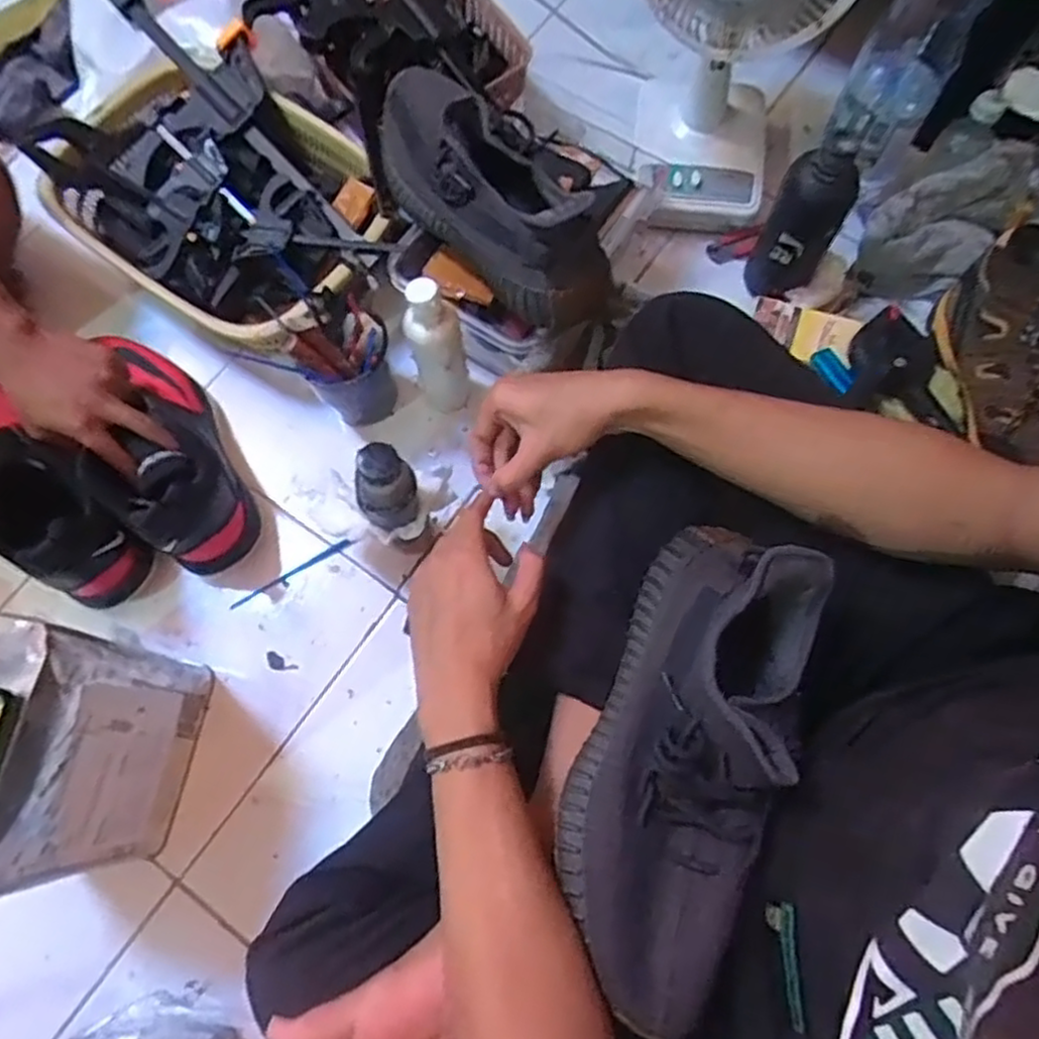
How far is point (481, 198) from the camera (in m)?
0.571
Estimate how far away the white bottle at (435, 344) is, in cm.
65.0
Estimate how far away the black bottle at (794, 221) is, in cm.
67.0
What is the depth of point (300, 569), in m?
0.685
